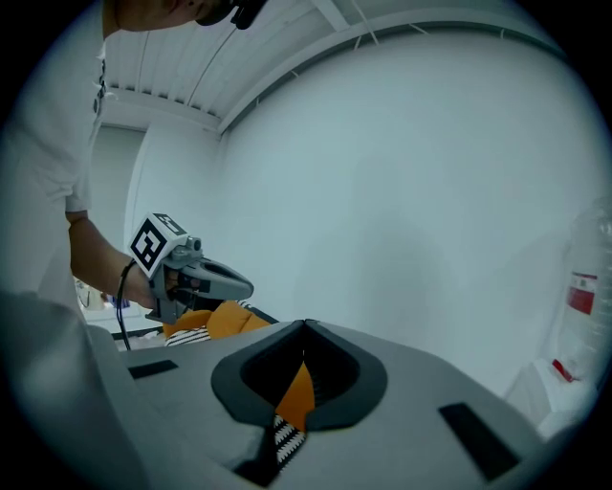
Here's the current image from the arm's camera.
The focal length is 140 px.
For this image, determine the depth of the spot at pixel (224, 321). The spot at pixel (224, 321) lies at roughly 90.2 centimetres from the camera.
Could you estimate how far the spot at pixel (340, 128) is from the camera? The distance from the camera to the spot at pixel (340, 128) is 66.1 centimetres.
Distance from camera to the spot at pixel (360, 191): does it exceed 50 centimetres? Yes.
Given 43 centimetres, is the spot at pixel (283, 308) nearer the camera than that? No.
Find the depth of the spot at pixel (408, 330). The spot at pixel (408, 330) appears at a camera distance of 46.5 centimetres.
